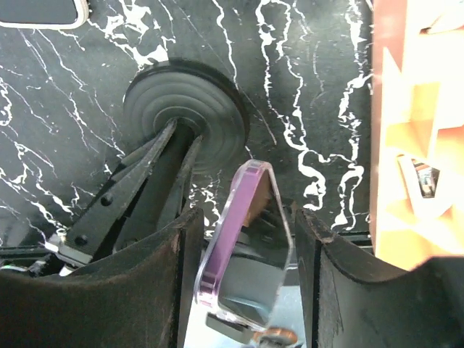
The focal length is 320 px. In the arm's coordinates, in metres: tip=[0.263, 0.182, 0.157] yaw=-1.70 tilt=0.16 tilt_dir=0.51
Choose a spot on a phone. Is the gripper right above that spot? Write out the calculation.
Phone: pixel (14, 14)
Where the gripper would land: (270, 77)
Offset right in the image ≈ -0.191 m
Offset up in the image ≈ 0.045 m
Image right, in the arm's axes = (cos(yaw), sin(yaw)) = (cos(-1.70), sin(-1.70)) = (-0.129, -0.992)
Image up, in the arm's axes = (-sin(yaw), cos(yaw)) = (0.992, -0.129)
Move = offset right · image right + offset up · image up = -0.191 · (-0.129, -0.992) + 0.045 · (0.992, -0.129) = (0.069, 0.184) m
Goal = tip + move = (0.263, 0.182) + (0.069, 0.184) = (0.332, 0.366) m
Length of the move = √(0.069² + 0.184²) = 0.197 m
Lined up (within 0.02 m)? 0.197 ≥ 0.02, so no
